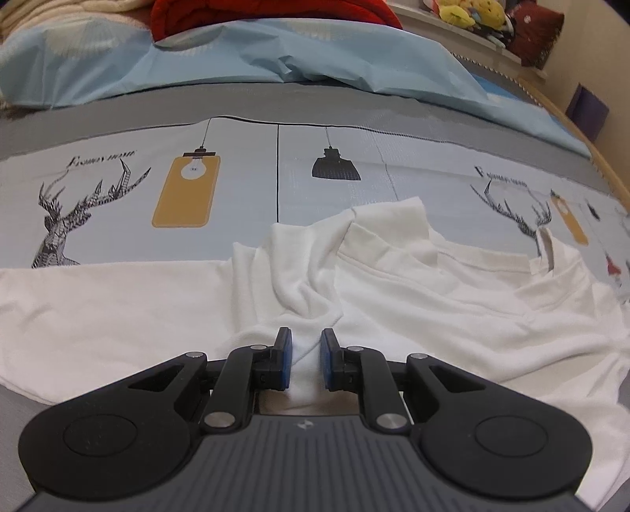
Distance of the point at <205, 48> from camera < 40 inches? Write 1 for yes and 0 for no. 1
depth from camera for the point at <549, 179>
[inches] Around 17.0 inches.
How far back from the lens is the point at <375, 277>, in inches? Around 8.9 inches.
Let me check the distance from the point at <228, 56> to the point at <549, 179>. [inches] Around 27.0 inches.
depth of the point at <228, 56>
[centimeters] Around 45.1 centimeters.
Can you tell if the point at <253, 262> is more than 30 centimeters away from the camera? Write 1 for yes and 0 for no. 0
